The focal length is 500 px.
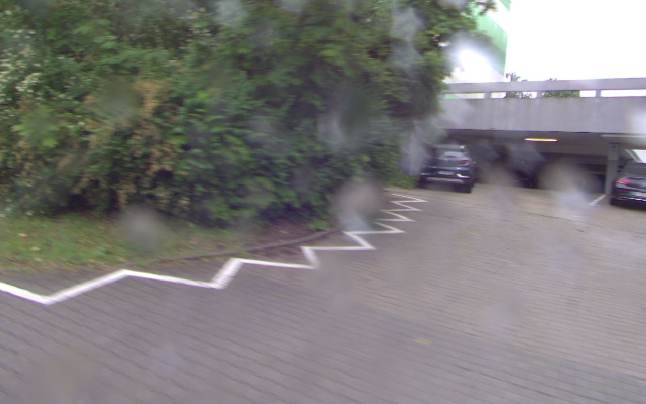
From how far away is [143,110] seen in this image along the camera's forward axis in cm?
594

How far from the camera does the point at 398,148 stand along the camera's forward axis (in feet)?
35.0

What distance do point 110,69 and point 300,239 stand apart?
137 inches

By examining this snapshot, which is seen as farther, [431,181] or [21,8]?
[431,181]

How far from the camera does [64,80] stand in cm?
686

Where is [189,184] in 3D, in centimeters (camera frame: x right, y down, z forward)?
(-172, -22, 642)

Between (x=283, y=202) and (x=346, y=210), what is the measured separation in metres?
2.35

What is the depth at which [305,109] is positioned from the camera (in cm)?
837

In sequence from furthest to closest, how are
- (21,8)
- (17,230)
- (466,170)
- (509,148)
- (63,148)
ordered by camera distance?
(509,148)
(466,170)
(21,8)
(63,148)
(17,230)

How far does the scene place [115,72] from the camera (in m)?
6.77

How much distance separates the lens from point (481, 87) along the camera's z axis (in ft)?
69.2

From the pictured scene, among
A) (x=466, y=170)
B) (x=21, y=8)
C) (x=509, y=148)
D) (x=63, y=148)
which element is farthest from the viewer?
(x=509, y=148)

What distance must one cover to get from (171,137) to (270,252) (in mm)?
1897

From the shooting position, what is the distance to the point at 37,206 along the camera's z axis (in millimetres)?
6759

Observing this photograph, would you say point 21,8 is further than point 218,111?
Yes

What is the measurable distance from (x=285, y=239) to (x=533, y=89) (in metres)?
16.1

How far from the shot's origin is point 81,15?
7.63m

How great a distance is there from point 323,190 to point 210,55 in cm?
277

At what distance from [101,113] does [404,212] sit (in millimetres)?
6504

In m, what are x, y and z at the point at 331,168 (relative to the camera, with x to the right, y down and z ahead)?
(0.14, -0.53, 8.27)

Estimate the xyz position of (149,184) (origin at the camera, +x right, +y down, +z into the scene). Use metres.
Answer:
(-2.18, -0.21, 6.23)

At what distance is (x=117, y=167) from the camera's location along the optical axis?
270 inches

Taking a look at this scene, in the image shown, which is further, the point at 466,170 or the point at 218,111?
the point at 466,170
